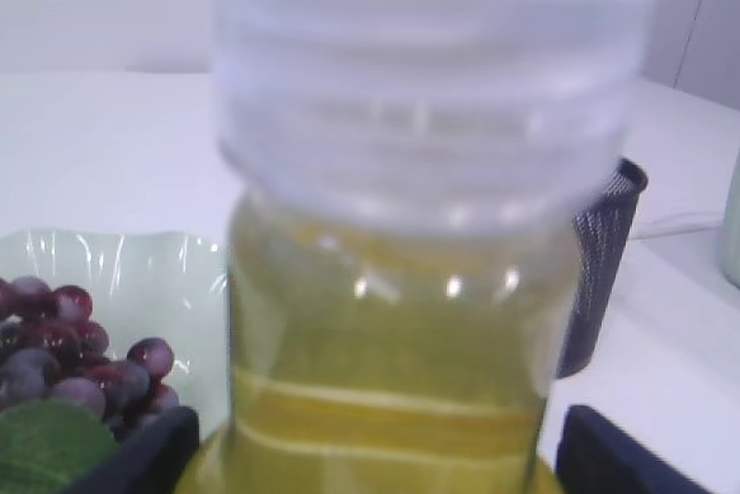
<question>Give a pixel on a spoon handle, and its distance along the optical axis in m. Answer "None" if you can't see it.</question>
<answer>None</answer>
